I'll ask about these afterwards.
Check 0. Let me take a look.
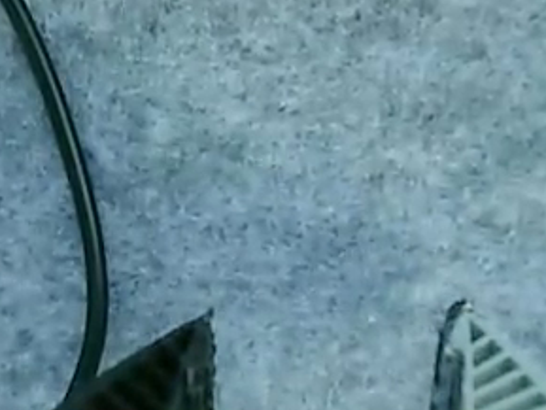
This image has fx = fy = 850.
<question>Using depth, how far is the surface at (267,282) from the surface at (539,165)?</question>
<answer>around 4.7 centimetres</answer>
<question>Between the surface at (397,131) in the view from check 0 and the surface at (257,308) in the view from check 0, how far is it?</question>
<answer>around 3.7 centimetres</answer>
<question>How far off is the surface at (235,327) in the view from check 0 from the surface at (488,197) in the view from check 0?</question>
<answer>around 4.6 centimetres</answer>
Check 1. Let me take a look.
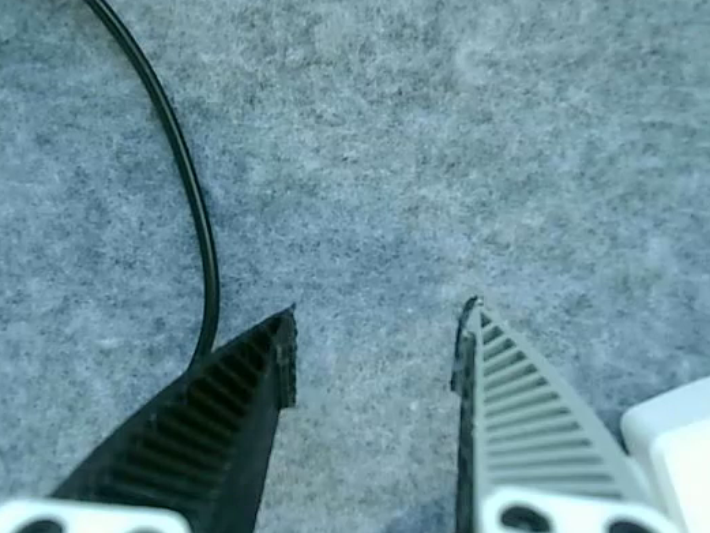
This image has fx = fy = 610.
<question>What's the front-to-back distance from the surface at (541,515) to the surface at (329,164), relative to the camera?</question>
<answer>around 6.1 centimetres</answer>
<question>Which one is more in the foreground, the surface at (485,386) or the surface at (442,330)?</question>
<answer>the surface at (485,386)</answer>
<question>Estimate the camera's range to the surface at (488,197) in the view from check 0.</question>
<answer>around 13.6 centimetres</answer>
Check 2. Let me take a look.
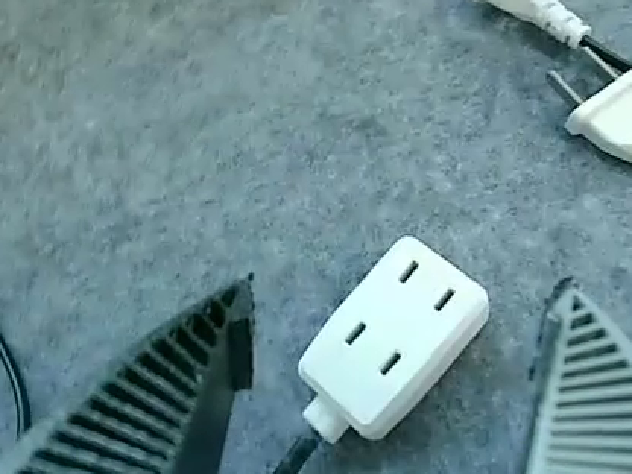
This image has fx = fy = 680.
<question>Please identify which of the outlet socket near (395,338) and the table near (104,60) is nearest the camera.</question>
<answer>the outlet socket</answer>
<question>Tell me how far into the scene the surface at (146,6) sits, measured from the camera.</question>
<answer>around 25.8 centimetres</answer>
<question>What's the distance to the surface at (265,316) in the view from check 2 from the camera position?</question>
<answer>around 21.3 centimetres</answer>
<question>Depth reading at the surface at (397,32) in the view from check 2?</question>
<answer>around 23.2 centimetres</answer>
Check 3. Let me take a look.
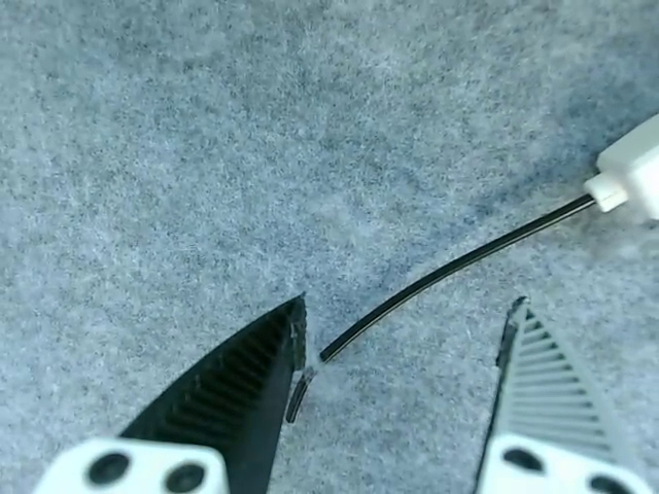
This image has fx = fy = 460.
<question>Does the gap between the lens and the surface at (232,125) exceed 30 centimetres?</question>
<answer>nope</answer>
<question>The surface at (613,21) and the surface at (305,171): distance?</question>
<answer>around 10.7 centimetres</answer>
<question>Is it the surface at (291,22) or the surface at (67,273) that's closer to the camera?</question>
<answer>the surface at (291,22)</answer>
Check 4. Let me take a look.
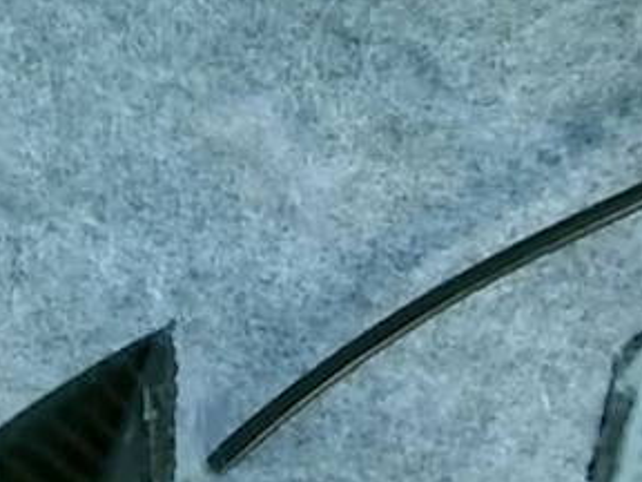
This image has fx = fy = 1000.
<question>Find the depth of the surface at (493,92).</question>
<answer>around 16.2 centimetres</answer>
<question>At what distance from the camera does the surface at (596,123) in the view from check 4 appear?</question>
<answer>around 16.2 centimetres</answer>
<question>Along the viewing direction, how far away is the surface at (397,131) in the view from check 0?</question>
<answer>around 13.7 centimetres</answer>
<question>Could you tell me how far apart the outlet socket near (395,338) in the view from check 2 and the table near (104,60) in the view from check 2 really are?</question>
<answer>around 15.5 centimetres</answer>
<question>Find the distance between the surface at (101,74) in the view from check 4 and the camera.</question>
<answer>around 16.8 centimetres</answer>
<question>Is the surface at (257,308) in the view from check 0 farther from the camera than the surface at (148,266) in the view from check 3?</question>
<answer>nope</answer>
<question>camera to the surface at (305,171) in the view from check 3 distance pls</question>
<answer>around 16.8 centimetres</answer>
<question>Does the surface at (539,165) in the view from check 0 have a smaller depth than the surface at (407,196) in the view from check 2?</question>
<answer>yep</answer>
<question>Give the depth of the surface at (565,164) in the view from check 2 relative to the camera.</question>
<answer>around 20.8 centimetres</answer>
